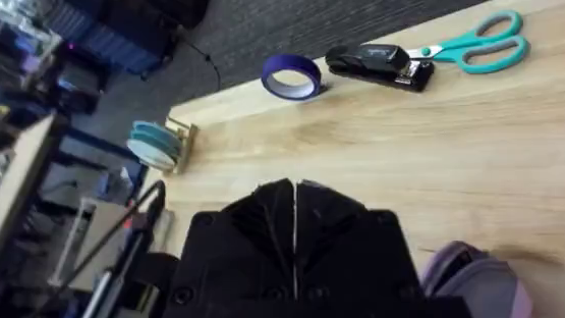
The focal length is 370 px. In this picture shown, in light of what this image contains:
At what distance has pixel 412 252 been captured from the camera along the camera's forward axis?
407mm

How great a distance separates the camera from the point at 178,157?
0.879 meters

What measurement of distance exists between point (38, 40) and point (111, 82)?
972 mm

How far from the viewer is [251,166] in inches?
26.92

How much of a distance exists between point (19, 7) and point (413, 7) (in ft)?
12.707

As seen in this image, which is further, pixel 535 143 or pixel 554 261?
pixel 535 143

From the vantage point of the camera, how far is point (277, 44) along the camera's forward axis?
7.973 feet

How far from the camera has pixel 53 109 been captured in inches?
214.70

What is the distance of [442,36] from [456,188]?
8.48 inches

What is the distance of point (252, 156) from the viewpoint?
27.32 inches

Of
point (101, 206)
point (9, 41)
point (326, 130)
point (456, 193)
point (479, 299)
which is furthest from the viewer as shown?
point (9, 41)

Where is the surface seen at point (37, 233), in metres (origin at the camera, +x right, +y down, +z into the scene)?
(-3.223, 0.986, 4.965)

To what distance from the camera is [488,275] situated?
0.931ft

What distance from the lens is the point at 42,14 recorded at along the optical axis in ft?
11.632

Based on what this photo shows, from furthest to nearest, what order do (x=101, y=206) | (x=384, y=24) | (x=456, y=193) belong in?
1. (x=384, y=24)
2. (x=101, y=206)
3. (x=456, y=193)

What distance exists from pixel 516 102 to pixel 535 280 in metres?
0.183

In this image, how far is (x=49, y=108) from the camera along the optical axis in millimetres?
5354

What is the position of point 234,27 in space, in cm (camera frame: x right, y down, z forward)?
(-38.6, -106.8, 303.2)

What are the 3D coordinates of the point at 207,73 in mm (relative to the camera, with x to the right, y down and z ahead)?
(-620, -702, 3096)

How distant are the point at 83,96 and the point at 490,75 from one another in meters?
6.090

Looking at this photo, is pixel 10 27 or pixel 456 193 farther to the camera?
pixel 10 27

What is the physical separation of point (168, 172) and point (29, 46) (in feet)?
17.161
